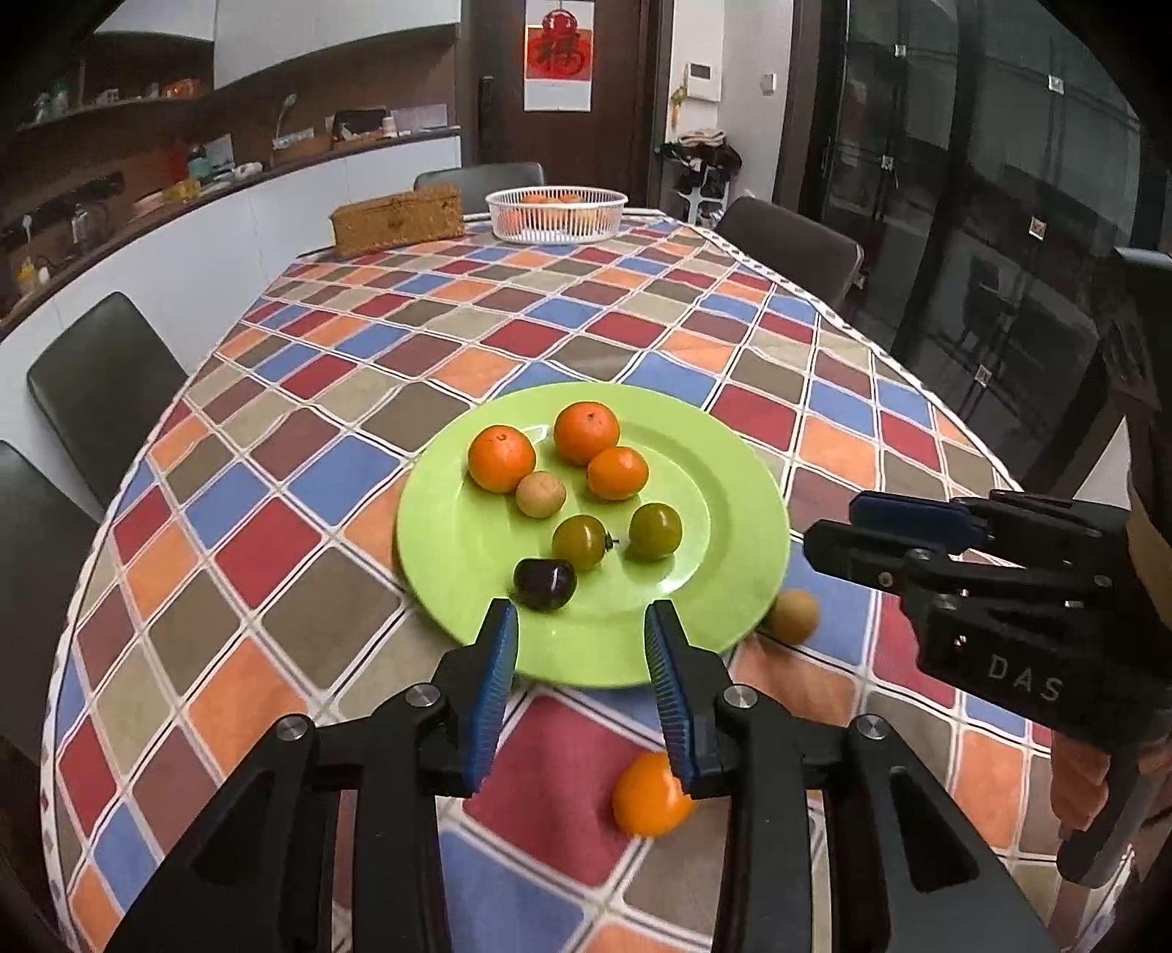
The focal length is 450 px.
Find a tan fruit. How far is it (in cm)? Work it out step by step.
Pixel: (539, 494)
Opposite edges: (523, 512), (557, 478)
Apparent size = sqrt((557 - 523)^2 + (512 - 478)^2) = 48 px
Actual size ≈ 2.5 cm
Distance = focal length * actual size / apparent size = 450 * 2.5 / 48 = 23.4 cm
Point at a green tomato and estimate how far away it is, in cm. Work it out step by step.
Pixel: (657, 531)
Opposite edges: (655, 503), (655, 559)
Apparent size = 559 - 503 = 56 px
Actual size ≈ 2.8 cm
Distance = focal length * actual size / apparent size = 450 * 2.8 / 56 = 22.5 cm
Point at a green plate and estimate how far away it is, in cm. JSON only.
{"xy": [461, 537], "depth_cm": 22.7}
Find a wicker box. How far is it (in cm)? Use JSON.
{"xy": [429, 213], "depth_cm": 66.0}
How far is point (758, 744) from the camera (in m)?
0.062
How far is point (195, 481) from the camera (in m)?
0.267
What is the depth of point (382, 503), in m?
0.257
